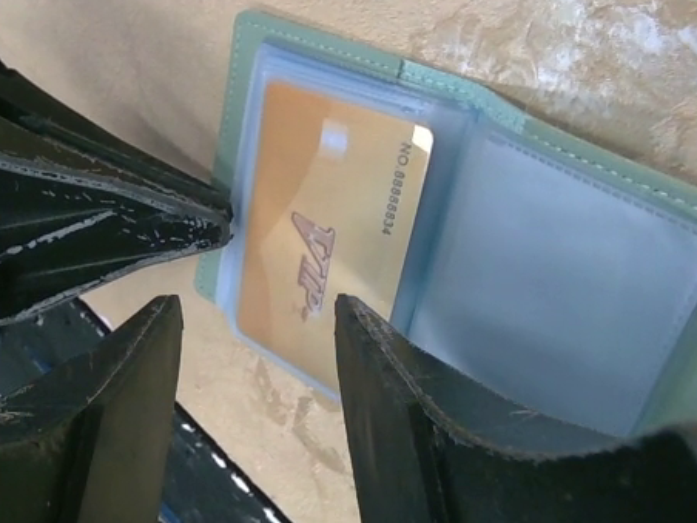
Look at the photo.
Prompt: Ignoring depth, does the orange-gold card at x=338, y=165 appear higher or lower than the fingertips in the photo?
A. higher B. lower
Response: A

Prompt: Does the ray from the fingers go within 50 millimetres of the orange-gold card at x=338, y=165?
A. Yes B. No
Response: A

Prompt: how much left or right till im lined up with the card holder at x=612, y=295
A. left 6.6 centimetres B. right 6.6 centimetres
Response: B

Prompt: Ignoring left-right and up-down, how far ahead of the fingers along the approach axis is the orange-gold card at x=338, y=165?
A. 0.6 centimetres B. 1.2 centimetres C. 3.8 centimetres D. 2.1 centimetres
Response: C

